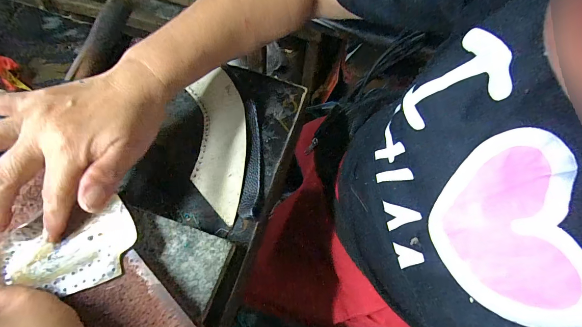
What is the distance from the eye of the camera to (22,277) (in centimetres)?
21.7

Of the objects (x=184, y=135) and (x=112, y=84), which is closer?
(x=112, y=84)

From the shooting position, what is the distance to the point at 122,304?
8.46 inches

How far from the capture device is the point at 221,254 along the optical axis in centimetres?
25.1

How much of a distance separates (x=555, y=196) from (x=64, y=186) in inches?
12.34

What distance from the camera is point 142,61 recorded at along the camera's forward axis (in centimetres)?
23.4

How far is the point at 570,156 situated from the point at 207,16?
275 millimetres

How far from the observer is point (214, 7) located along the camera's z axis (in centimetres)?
25.7

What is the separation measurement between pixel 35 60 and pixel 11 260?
261mm

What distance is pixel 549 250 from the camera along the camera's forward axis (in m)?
0.167

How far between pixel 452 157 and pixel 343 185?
0.162 m

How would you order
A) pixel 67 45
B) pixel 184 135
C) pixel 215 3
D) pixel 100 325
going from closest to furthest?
pixel 100 325, pixel 215 3, pixel 184 135, pixel 67 45

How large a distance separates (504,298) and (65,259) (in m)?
0.307

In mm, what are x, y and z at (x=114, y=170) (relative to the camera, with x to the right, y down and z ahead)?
(-124, 5, 203)

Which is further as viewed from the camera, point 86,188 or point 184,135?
point 184,135

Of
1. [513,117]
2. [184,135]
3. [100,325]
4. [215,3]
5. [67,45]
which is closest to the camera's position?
[513,117]

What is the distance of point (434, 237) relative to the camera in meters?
0.232

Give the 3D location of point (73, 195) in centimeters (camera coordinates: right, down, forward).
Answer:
(-16.1, 2.4, 21.5)

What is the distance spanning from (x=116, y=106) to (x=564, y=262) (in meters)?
0.301

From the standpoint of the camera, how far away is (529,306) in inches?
6.48

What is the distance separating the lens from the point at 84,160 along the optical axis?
0.677 ft

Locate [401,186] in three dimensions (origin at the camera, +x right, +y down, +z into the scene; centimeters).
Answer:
(10.3, 2.1, 26.9)
